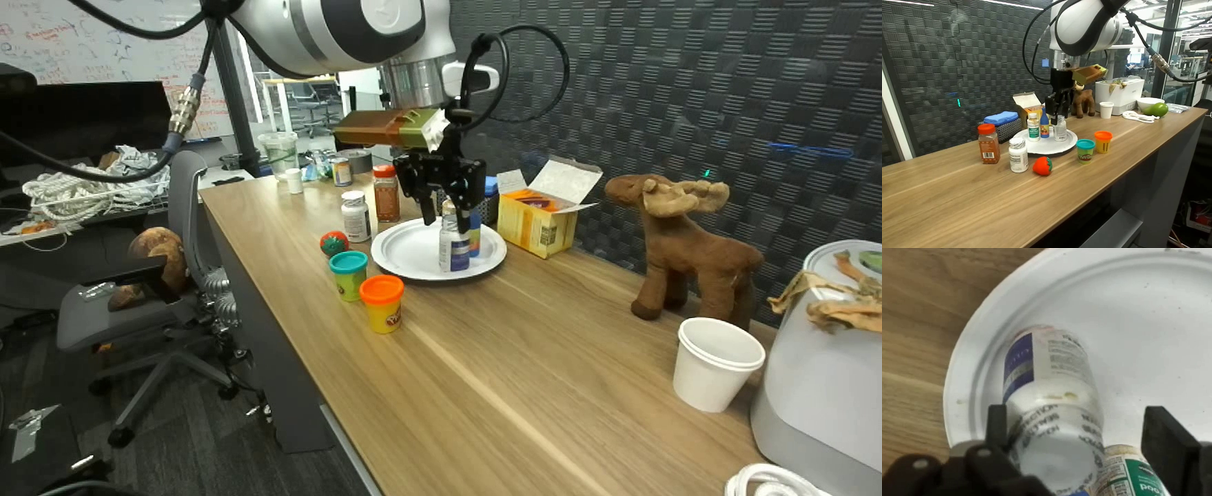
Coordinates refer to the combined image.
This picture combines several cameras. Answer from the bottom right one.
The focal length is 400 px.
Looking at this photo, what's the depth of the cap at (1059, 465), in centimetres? About 16.1 centimetres from the camera.
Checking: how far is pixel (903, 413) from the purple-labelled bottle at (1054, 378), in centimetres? roughly 12.8 centimetres
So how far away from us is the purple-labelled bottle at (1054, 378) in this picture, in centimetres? Depth: 16.8 centimetres.
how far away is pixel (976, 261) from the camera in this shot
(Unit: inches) Its depth is about 8.2 inches.
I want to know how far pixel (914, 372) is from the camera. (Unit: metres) 0.236 metres or so.
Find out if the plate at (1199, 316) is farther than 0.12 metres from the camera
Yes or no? yes
